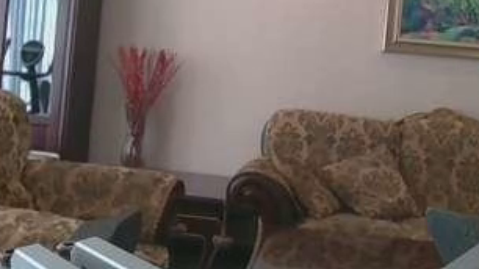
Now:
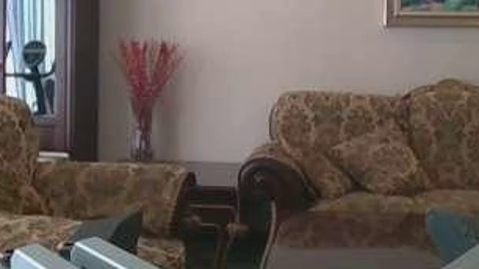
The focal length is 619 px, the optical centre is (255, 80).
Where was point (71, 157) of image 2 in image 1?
[61, 157]
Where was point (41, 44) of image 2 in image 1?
[40, 44]
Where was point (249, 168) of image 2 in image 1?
[239, 181]
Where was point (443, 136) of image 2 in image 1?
[434, 164]
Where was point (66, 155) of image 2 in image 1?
[56, 155]
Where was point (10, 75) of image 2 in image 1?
[6, 73]
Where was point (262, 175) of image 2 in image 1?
[250, 190]
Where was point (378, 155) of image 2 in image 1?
[367, 178]
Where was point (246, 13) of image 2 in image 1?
[247, 28]
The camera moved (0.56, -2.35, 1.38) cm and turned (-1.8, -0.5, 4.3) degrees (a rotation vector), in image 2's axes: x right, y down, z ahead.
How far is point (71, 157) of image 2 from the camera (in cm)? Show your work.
Match in image 1: (61, 157)
Lens distortion: small
Without the rotation = (61, 157) rotated by (1.8, 0.5, -4.3) degrees = (73, 151)
Parallax in y = 151 - 157 = -6 px, too small to triangulate
Estimated depth ~ 342.4 cm
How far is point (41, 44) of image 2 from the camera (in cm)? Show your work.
Match in image 1: (40, 44)
Lens distortion: small
Without the rotation = (40, 44) rotated by (1.8, 0.5, -4.3) degrees = (43, 41)
Parallax in y = 41 - 44 = -3 px, too small to triangulate
Estimated depth ~ 353.1 cm
